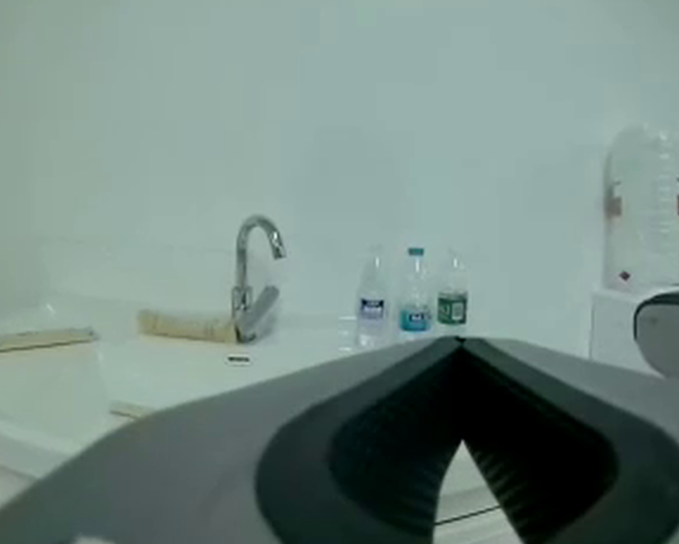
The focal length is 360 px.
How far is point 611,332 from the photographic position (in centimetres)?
83.1

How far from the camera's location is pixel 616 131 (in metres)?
0.81

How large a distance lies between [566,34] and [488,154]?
0.50 meters

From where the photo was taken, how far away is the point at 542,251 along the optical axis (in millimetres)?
869

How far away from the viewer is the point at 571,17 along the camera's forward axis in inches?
29.09

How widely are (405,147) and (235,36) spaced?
49.2 cm

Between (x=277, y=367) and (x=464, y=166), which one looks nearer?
(x=277, y=367)

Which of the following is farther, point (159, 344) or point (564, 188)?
point (564, 188)

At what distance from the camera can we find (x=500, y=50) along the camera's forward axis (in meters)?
0.76

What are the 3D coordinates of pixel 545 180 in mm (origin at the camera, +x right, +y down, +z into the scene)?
(548, -226, 832)

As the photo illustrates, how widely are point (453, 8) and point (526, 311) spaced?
862 millimetres

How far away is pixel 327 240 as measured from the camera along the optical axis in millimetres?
835

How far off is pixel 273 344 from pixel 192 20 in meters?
0.76

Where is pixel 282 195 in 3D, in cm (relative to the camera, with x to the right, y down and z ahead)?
(-13.1, -16.7, 81.5)

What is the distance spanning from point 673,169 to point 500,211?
486 millimetres

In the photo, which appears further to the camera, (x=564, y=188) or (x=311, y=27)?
(x=564, y=188)

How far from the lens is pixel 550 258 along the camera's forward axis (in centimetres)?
87.4

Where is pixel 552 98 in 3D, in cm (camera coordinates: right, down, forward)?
(58.3, -47.0, 78.8)

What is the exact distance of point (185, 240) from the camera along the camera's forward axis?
82.7cm

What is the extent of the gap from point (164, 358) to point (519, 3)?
122.8 cm

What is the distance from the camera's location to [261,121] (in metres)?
0.78
